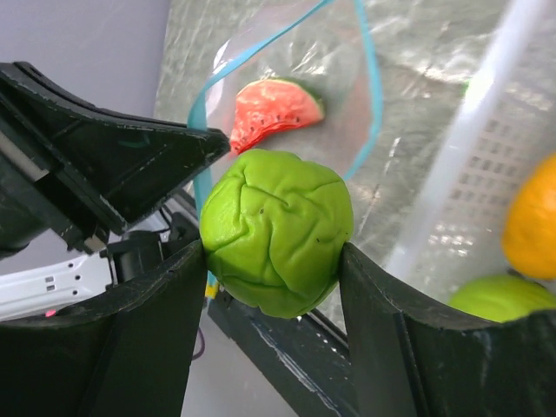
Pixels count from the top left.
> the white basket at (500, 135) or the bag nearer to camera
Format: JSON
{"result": "white basket"}
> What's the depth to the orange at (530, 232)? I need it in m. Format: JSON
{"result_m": 0.193}
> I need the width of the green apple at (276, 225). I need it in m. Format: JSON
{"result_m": 0.057}
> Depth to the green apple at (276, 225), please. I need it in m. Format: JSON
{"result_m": 0.122}
